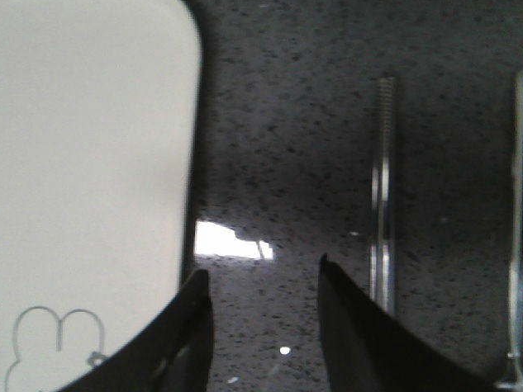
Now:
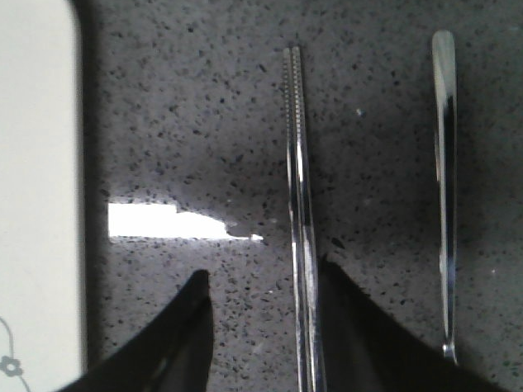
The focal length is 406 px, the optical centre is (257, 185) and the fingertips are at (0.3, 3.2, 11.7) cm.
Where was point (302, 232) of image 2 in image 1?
[381, 245]
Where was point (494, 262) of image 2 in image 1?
out of view
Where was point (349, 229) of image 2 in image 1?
[424, 244]
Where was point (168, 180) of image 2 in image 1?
[261, 193]
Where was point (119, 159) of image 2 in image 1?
[218, 172]
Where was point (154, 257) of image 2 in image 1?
[241, 262]
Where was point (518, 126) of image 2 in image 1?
out of view
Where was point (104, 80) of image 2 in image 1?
[212, 101]
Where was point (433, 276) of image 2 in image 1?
[501, 290]
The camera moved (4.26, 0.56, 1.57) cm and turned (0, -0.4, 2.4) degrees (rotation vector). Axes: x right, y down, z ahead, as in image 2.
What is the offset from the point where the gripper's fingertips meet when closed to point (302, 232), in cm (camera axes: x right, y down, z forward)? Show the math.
Match in image 1: (381, 245)
Lens distortion: small
Corrected for the turn = (381, 245) rotated by (0, 0.4, -2.4) degrees = (387, 240)
Disparity in x = 387 - 302 = 85 px
Pixels from centre = 387 - 257 = 130 px
Depth = (focal length * move right - pixels from centre * move ahead) / disparity = (406 * 4.26 - 130 * 1.57) / 85 = (1729.56 - 204.1) / 85 = 1525.46 / 85 = 17.9 cm
Right of the camera = (x - centre x) * depth / focal length = (302 - 257) * 17.9 / 406 = 2.0 cm
Down from the camera = (y - centre y) * depth / focal length = (232 - 185) * 17.9 / 406 = 2.1 cm
Offset = (right, down, depth) - fingertips = (2.0, 2.1, 17.9) - (0.3, 3.2, 11.7) = (1.7, -1.1, 6.2) cm
Would closing now pinch that exact spot? no
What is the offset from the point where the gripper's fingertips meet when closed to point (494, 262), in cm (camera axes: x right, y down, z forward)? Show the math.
Match in image 1: out of view, so can't triangulate
Estimated depth ≈ 17.8 cm
Right of the camera = (x - centre x) * depth / focal length = (494 - 257) * 17.8 / 406 = 10.4 cm
Down from the camera = (y - centre y) * depth / focal length = (262 - 185) * 17.8 / 406 = 3.4 cm
Offset = (right, down, depth) - fingertips = (10.4, 3.4, 17.8) - (0.3, 3.2, 11.7) = (10.1, 0.2, 6.1) cm
Would closing now pinch that exact spot? no
